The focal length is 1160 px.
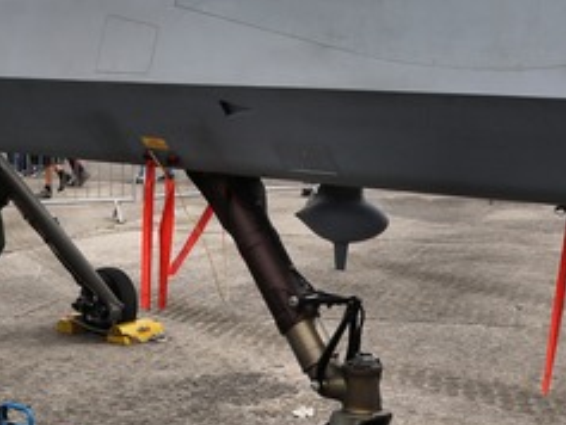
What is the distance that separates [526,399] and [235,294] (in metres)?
3.16

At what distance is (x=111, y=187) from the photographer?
16622 millimetres

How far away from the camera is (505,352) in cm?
742

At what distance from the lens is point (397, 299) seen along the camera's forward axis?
29.5 feet

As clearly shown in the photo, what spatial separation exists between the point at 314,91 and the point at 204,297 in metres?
5.36

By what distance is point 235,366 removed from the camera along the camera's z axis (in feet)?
23.0

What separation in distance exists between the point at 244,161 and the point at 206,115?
0.23 meters

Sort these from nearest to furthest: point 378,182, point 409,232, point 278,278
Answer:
1. point 378,182
2. point 278,278
3. point 409,232

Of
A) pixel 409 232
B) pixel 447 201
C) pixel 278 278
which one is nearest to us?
pixel 278 278

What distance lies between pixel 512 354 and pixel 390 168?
380cm

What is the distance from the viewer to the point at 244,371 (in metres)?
6.90

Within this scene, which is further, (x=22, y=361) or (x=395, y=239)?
(x=395, y=239)

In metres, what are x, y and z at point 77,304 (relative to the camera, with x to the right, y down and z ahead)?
(-1.36, 0.60, 7.70)

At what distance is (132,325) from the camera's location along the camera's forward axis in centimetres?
766

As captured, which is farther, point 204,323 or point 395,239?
point 395,239

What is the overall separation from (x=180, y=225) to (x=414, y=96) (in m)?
10.0

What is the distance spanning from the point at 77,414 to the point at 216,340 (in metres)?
1.65

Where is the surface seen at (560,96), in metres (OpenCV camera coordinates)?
(0.78, -0.33, 3.30)

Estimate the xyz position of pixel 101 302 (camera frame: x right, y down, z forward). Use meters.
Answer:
(-1.17, 0.57, 7.53)

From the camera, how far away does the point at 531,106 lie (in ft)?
11.1

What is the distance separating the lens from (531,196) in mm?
3682

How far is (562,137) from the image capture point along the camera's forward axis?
3404mm

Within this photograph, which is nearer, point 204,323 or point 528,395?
point 528,395
